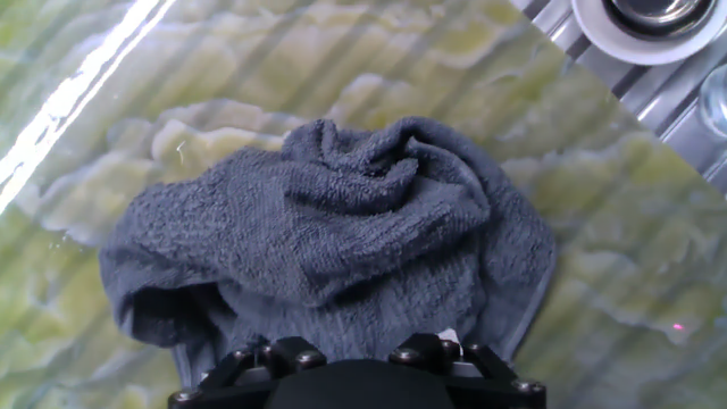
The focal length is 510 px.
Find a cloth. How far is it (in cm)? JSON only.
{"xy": [352, 240], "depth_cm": 26.7}
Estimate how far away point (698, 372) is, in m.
0.350
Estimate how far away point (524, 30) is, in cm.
34.9
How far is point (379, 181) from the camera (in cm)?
27.5
